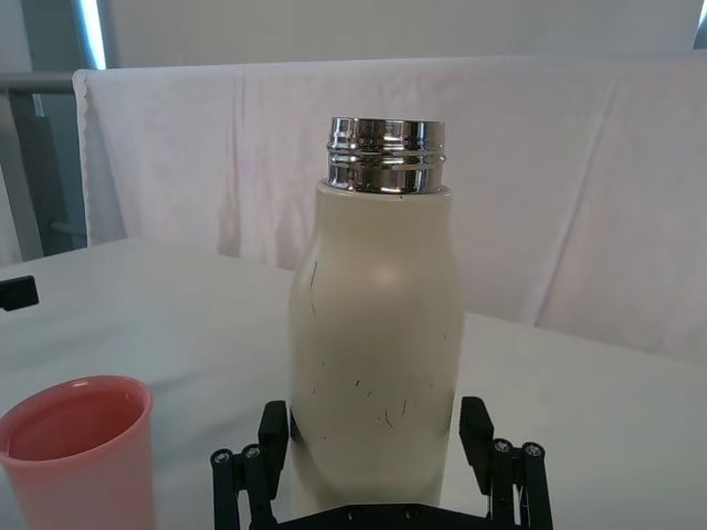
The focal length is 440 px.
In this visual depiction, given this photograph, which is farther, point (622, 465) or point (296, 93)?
point (296, 93)

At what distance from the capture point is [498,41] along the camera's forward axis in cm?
70.4

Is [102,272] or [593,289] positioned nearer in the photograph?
[593,289]

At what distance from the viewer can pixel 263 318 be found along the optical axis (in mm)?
513

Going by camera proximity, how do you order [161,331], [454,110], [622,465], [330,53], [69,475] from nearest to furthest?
[69,475]
[622,465]
[161,331]
[454,110]
[330,53]

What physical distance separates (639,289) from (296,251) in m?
0.484

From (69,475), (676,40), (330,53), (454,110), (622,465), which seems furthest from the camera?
(330,53)

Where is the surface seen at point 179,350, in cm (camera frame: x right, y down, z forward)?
(-17.9, 7.9, 43.6)

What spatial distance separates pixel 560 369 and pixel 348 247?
0.364 meters

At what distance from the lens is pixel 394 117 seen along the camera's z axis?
23.05 inches

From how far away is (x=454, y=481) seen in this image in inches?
11.23

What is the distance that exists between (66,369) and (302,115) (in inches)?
18.02

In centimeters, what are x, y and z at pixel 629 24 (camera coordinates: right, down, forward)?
(39.1, -35.6, 62.0)

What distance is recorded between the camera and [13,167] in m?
1.015

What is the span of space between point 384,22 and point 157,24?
23.44 inches

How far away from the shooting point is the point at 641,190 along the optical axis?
1.529ft

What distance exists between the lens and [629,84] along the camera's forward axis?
45.1 cm

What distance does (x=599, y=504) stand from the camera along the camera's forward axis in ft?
0.889

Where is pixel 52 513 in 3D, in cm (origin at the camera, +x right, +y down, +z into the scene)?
(-13.8, 11.0, 19.5)

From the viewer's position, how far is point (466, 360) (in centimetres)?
43.9

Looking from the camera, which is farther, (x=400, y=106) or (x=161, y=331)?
(x=400, y=106)

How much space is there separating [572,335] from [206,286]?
0.485 meters

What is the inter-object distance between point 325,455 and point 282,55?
90.9 centimetres
